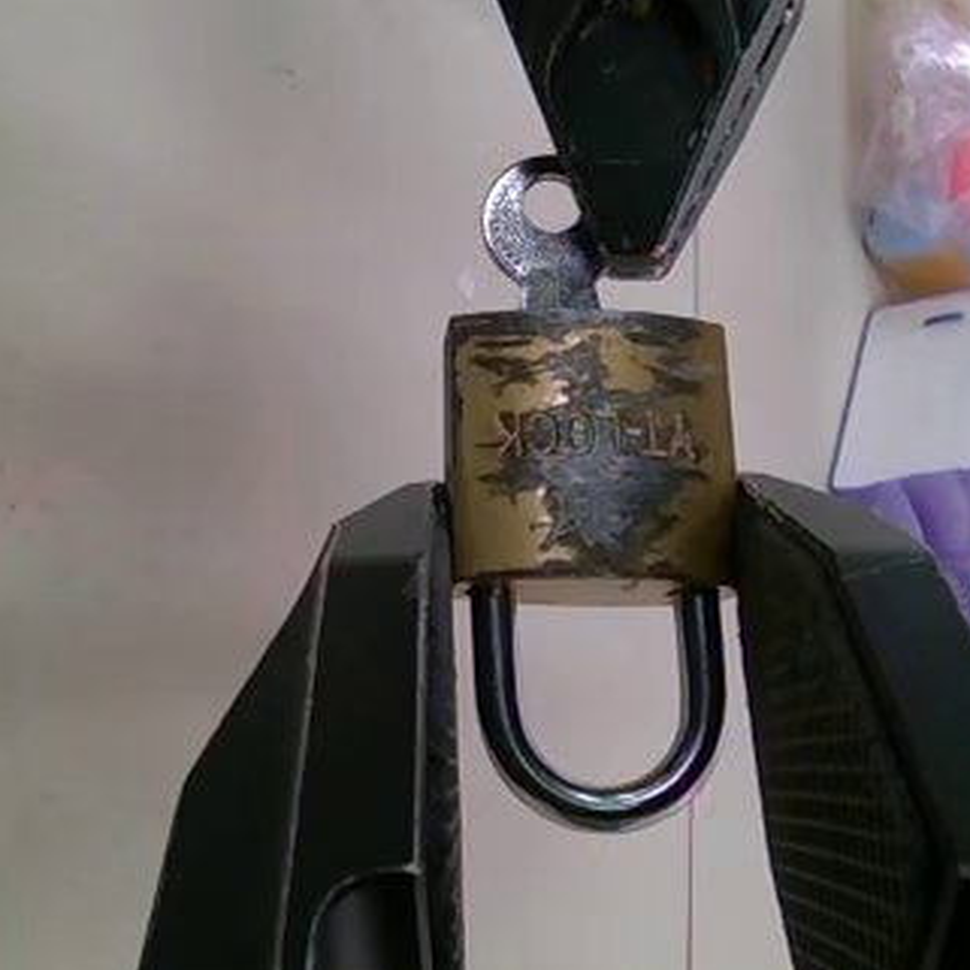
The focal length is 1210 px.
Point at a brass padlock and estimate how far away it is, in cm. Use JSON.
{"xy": [590, 427], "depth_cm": 9.9}
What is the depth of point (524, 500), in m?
0.10
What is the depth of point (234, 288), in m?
0.20
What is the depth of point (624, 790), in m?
0.10
